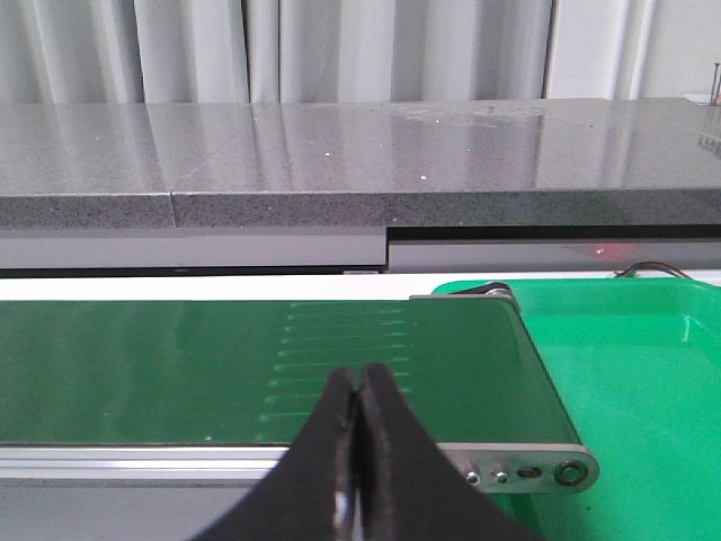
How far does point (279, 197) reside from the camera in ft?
1.879

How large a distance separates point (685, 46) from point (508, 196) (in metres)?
0.780

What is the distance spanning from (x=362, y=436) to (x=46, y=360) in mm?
327

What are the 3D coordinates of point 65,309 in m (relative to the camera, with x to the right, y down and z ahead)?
(-0.212, 0.038, 0.409)

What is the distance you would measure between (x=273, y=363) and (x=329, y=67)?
895 mm

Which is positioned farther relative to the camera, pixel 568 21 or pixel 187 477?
pixel 568 21

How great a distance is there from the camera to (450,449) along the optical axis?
27.1cm

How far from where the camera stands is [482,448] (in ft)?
0.887

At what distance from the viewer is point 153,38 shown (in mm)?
1074

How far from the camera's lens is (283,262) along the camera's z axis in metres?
0.612

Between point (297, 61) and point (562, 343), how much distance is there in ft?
2.630

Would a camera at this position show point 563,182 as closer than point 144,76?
Yes

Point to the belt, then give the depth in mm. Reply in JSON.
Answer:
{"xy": [227, 360], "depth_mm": 346}

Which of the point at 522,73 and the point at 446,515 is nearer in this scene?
the point at 446,515

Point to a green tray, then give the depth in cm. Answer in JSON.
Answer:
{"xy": [643, 371], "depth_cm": 43.9}

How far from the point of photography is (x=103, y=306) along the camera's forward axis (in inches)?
16.19

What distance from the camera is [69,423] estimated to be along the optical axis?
0.296 meters

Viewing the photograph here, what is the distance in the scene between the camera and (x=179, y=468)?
27.9 cm

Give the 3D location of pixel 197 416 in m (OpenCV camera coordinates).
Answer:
(-0.085, 0.085, 0.298)
